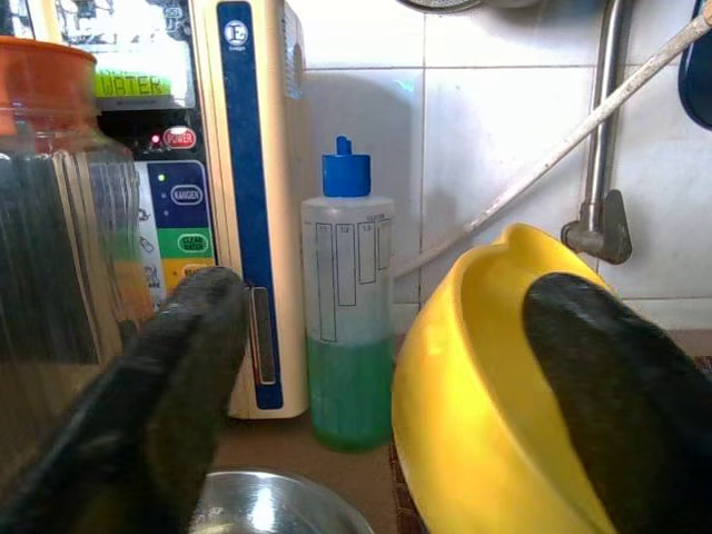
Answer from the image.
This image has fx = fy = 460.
How much extra distance from the camera does the point at [111, 19] have compared with the point at [235, 310]?
0.151m
How much extra distance from the camera does the point at [623, 77] have compared with the point at [379, 273]?
0.136m
How much extra distance from the camera does the point at [675, 258] have compared with the point at [180, 68]?
0.229m
What depth does the camera see the point at [48, 36] at?
0.242m
The point at [235, 310] from the point at [48, 36], distance?
0.250m
Please give distance of the point at [111, 19] from the point at [675, 258].
0.545m
Give an estimate of the distance between the point at [180, 68] and the point at [379, 273].
0.163m
